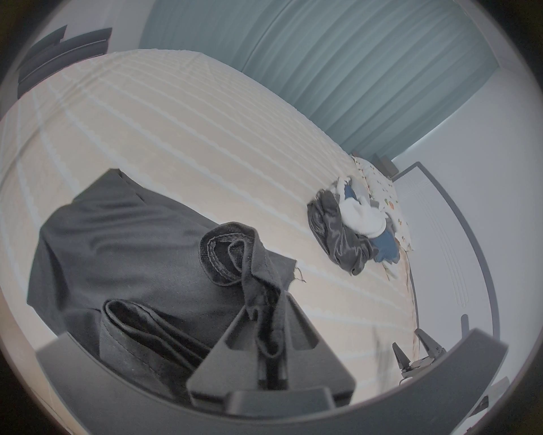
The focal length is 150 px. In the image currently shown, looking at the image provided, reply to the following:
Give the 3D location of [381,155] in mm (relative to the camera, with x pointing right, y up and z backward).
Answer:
(1182, 658, -1261)

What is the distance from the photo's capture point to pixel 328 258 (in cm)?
30.2

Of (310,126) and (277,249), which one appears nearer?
(277,249)

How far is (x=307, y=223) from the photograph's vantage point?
1.045ft

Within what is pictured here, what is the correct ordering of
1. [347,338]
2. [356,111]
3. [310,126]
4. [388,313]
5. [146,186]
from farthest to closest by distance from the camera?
[356,111] → [310,126] → [388,313] → [347,338] → [146,186]

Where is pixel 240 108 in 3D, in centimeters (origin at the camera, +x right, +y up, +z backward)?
(-10.4, 37.4, -42.7)

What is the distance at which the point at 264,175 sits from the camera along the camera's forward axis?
0.32m

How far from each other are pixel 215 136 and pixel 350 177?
1.517 ft

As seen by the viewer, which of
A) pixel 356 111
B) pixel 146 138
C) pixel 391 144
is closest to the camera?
pixel 146 138

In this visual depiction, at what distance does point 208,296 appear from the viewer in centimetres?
13.4

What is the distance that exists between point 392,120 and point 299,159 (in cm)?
135.8

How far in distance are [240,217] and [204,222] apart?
2.40 inches

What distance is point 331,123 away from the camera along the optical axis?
117.3cm

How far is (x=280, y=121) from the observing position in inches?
21.93

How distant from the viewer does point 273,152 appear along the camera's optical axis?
0.39 m

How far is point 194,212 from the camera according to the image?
0.18 meters

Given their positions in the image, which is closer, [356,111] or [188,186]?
[188,186]

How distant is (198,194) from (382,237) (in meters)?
0.47

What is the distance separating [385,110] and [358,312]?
1.58 m

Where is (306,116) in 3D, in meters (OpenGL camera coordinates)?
(0.330, 0.945, -1.183)

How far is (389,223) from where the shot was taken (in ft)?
1.46

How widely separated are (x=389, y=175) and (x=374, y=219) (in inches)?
46.14

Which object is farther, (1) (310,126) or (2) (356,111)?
(2) (356,111)
